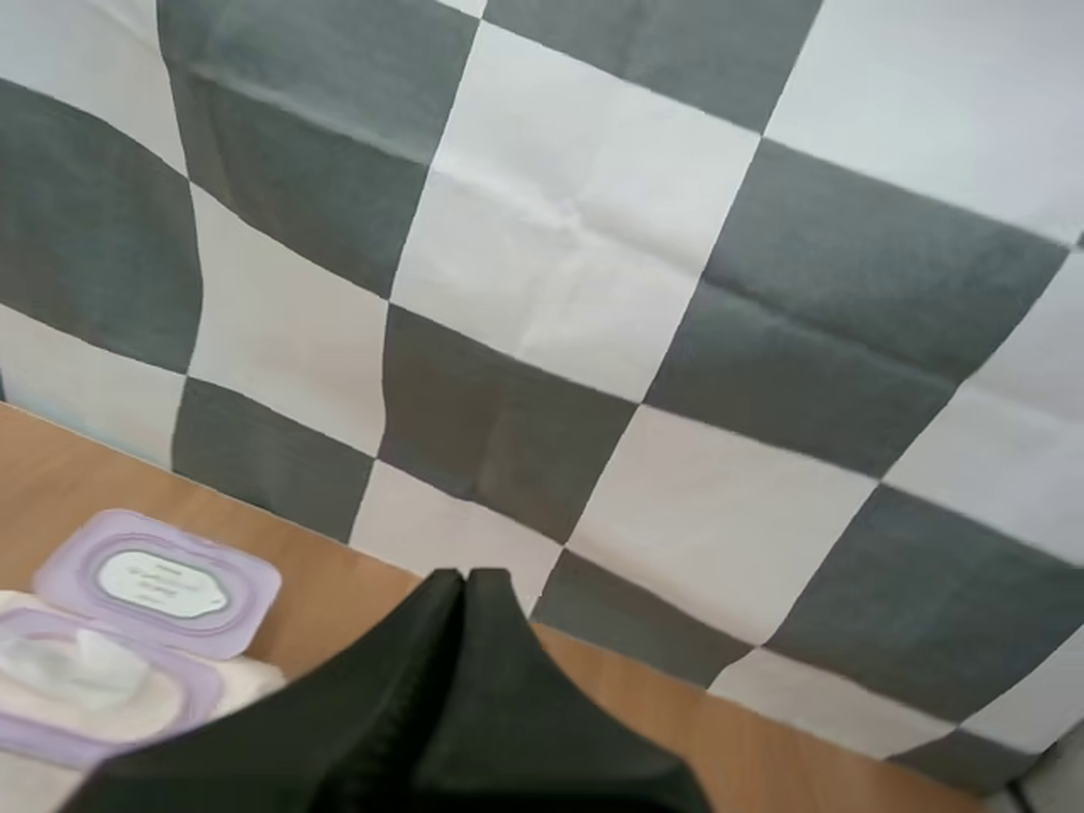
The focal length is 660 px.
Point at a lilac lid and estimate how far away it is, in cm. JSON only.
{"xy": [182, 591], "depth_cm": 37.1}
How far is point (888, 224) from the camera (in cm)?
33.2
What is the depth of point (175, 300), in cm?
46.1
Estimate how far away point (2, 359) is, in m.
0.507
